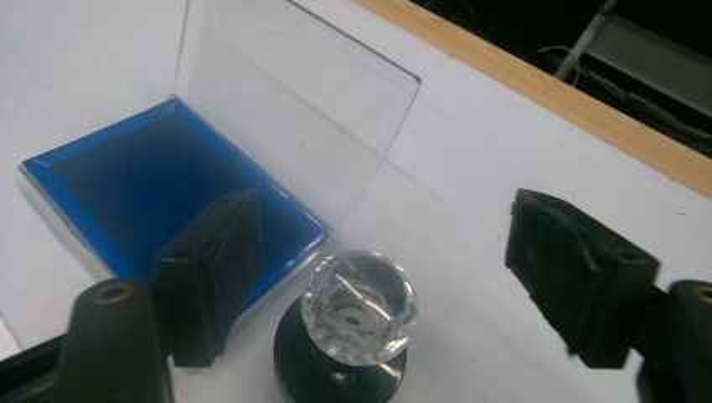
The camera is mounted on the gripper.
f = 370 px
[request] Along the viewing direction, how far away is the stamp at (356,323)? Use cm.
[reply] Roughly 10.7 cm from the viewpoint.
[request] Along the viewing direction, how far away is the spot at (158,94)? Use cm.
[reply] Roughly 24.4 cm from the viewpoint.
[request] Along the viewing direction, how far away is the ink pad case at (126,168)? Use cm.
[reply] Roughly 18.7 cm from the viewpoint.
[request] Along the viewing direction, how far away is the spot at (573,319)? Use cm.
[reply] Roughly 7.6 cm from the viewpoint.
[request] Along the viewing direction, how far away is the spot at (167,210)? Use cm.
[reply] Roughly 17.7 cm from the viewpoint.
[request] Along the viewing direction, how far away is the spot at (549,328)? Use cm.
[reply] Roughly 18.7 cm from the viewpoint.
